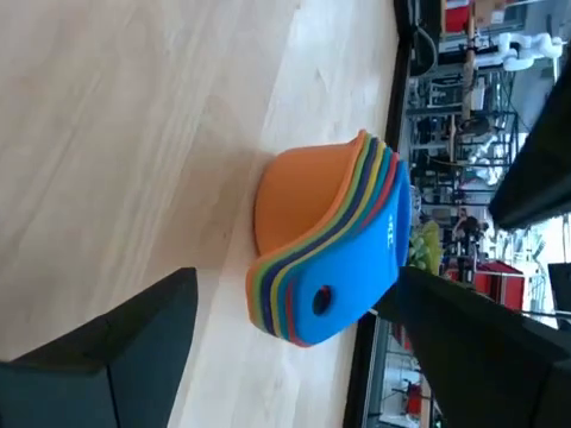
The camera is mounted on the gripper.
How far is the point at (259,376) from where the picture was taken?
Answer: Approximately 21.1 cm.
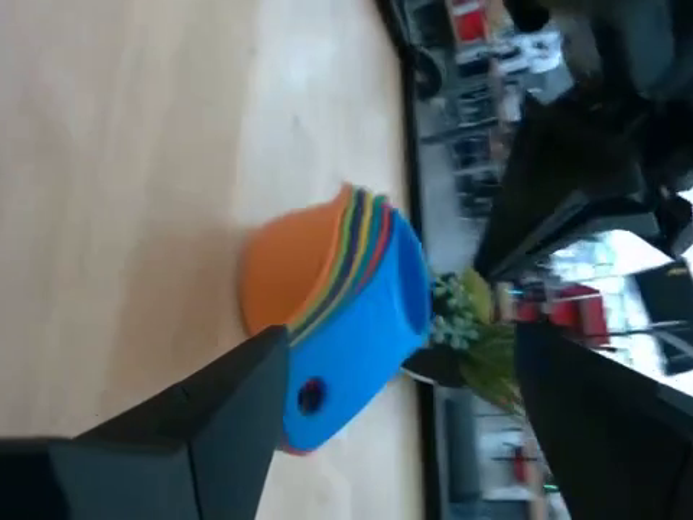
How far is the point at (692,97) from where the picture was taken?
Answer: Approximately 16.7 cm.
